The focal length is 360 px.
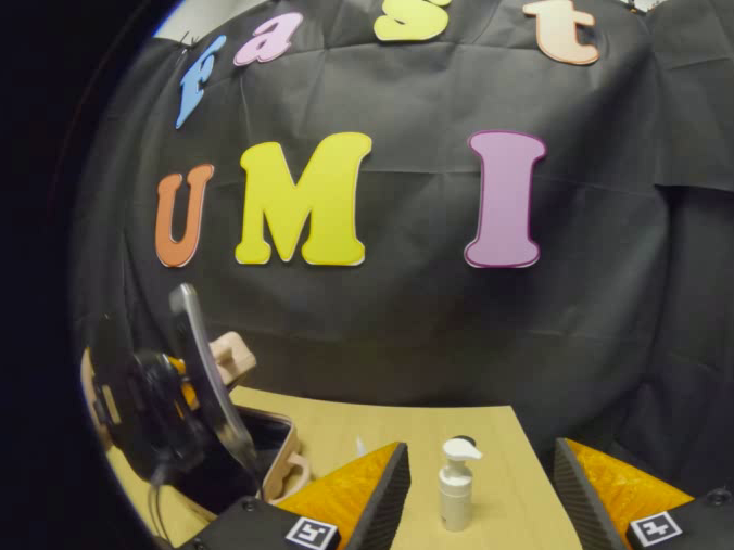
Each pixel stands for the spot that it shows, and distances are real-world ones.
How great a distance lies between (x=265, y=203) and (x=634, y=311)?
3.005ft

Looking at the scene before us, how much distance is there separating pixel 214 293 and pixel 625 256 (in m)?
1.00

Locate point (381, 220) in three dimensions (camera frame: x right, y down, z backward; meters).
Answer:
(0.027, -0.129, -0.740)

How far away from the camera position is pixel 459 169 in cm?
70.0

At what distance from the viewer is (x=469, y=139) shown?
0.69 metres

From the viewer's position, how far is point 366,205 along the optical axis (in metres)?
0.74

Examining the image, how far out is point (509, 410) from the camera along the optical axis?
0.74 metres

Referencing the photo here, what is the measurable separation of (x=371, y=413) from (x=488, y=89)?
2.868 feet

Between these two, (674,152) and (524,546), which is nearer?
(524,546)

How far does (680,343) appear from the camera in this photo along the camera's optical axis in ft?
1.89

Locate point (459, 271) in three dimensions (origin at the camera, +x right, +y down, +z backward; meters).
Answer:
(0.194, -0.010, -0.730)

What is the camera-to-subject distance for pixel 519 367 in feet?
2.45

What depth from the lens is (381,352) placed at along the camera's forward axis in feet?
2.57

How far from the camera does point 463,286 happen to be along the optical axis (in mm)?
734

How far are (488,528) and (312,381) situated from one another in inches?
21.40

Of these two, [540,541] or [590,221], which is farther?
[590,221]

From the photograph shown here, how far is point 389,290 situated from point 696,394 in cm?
76.7

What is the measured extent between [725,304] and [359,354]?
2.739 ft

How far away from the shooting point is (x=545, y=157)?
67.0 centimetres

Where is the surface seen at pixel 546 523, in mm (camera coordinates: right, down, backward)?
(251, 446, -377)

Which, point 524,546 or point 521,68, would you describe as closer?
point 524,546
